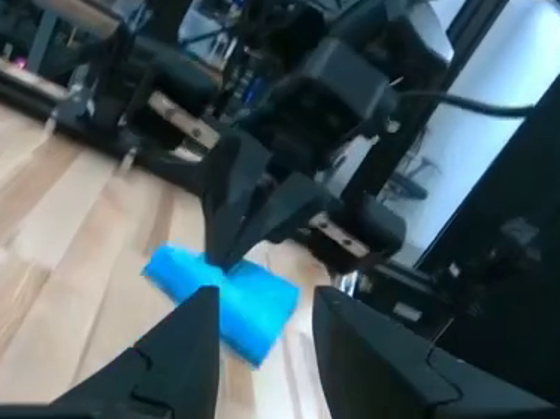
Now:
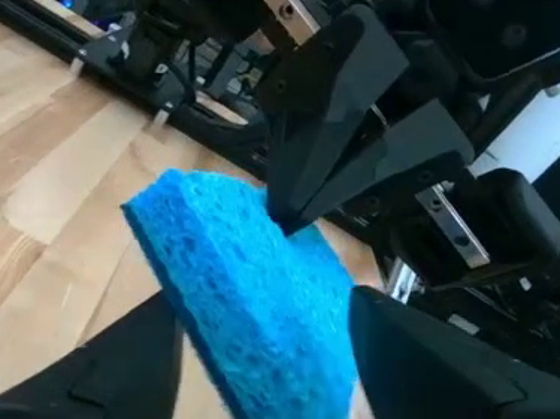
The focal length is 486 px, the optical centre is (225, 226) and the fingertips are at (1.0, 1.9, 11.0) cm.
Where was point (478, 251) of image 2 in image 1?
[360, 247]
